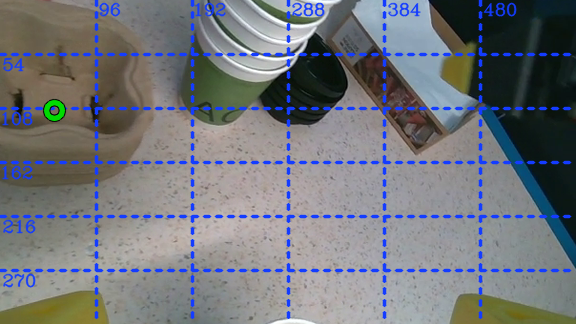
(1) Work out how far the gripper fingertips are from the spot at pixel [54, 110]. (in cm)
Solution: 22.9 centimeters
